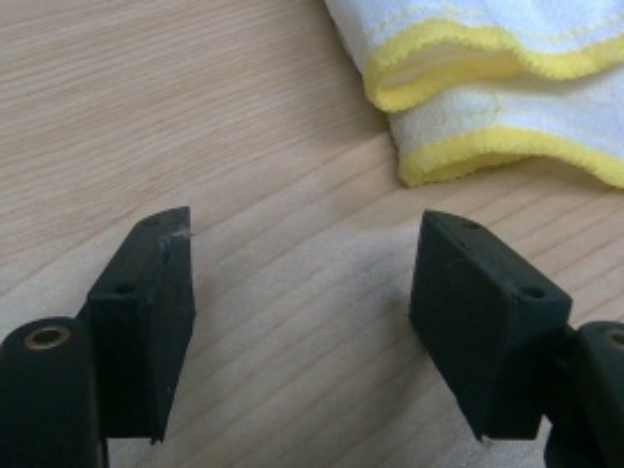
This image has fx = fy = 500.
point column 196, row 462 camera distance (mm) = 91
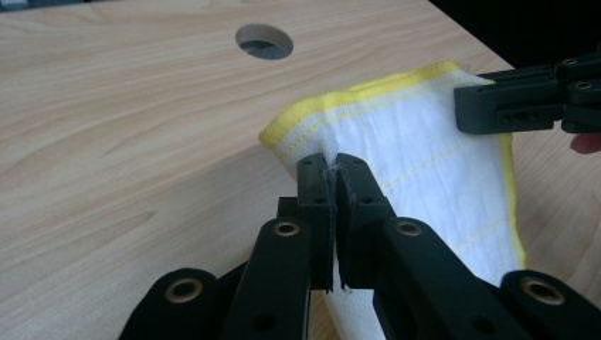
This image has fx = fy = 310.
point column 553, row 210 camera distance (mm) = 234
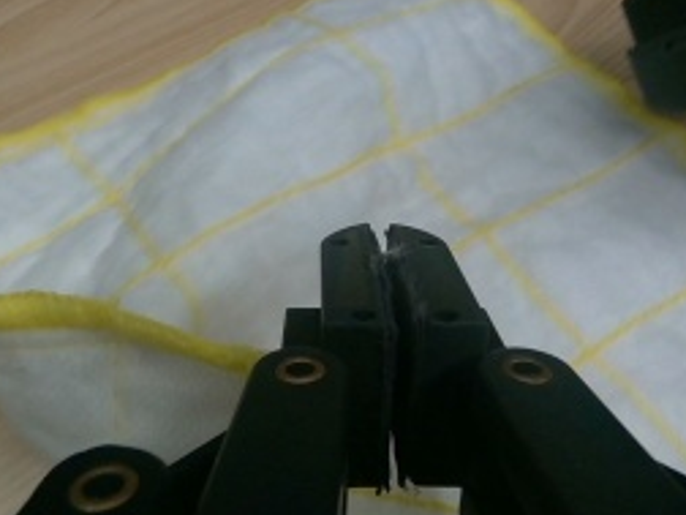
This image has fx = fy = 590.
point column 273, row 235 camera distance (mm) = 182
